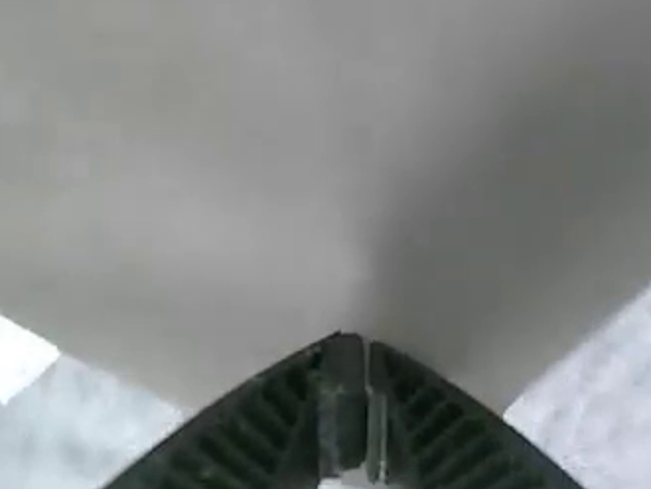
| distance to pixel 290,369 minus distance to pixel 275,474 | 20 mm |
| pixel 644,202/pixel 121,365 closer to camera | pixel 644,202 |
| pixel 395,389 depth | 122 mm |
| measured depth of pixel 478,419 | 112 mm |
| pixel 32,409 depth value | 186 mm |
